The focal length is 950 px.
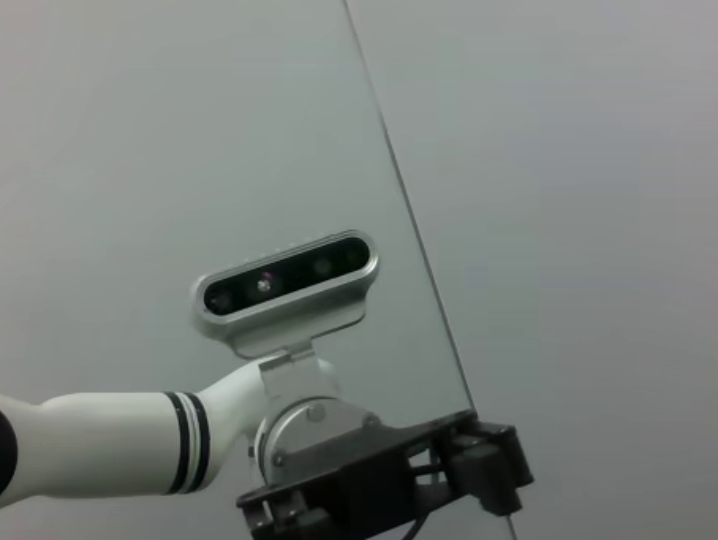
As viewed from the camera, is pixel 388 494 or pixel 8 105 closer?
pixel 388 494

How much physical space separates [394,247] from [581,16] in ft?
0.81

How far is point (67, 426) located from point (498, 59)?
48.4 centimetres

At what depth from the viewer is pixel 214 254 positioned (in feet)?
2.50

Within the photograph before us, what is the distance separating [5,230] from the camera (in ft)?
2.44

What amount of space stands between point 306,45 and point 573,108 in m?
0.23

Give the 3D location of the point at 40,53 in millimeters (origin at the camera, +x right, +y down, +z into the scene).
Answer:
(-247, -167, 752)

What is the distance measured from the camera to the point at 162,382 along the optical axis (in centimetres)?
75.5

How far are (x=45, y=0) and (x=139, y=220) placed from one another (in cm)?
18.3

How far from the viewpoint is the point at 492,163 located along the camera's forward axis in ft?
2.60

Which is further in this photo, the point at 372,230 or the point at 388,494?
the point at 372,230

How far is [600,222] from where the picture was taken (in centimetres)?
79.8

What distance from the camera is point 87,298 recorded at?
749mm

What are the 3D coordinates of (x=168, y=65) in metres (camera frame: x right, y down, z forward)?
(-0.150, -0.161, 0.765)

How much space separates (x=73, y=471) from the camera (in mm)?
477

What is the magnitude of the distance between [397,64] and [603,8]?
0.584 feet

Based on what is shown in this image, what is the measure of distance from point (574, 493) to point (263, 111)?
0.40 meters

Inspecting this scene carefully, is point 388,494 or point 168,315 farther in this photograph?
point 168,315

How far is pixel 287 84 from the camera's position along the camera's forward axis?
30.56 inches

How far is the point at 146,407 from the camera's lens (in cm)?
50.9

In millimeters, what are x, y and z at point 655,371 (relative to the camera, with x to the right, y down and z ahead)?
(244, 84, 793)
